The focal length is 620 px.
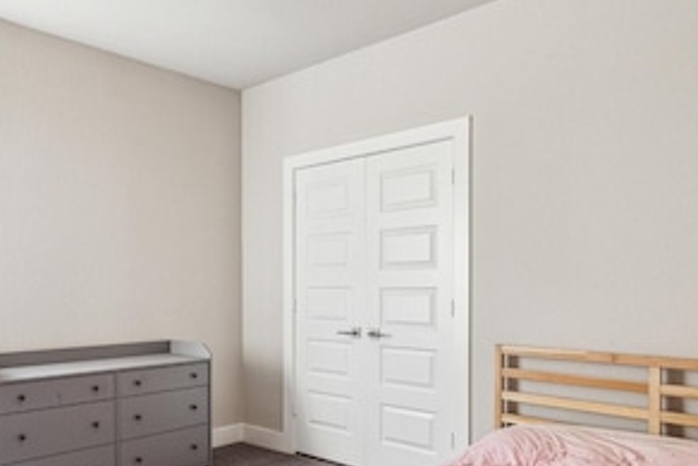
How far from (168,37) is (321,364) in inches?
91.8

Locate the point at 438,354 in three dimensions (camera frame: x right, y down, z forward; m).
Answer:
(0.50, 0.73, 3.66)

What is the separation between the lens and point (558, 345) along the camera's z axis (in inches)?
128

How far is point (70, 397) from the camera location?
307cm

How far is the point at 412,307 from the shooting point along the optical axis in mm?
3819

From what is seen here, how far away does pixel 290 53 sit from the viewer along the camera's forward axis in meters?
4.21

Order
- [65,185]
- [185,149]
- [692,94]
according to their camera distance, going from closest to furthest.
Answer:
[692,94]
[65,185]
[185,149]

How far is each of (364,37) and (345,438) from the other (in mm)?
2561

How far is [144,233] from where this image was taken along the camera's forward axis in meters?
4.10

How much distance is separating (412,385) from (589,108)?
1.75 metres

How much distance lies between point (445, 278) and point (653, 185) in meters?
1.11

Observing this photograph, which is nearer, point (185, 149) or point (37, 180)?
point (37, 180)

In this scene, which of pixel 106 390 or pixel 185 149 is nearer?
pixel 106 390

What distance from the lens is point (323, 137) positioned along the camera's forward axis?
4355 mm

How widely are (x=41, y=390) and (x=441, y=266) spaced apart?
234 cm

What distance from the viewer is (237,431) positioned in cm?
454

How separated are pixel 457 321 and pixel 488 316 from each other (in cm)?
18

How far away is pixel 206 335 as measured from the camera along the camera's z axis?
4445mm

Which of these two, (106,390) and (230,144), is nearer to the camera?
(106,390)

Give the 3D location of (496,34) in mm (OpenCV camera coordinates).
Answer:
(741, -1029, 3639)

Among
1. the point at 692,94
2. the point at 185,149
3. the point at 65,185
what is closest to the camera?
the point at 692,94

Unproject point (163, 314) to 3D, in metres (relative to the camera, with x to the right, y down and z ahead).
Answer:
(-1.32, 0.58, 4.17)

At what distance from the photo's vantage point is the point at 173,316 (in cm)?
422
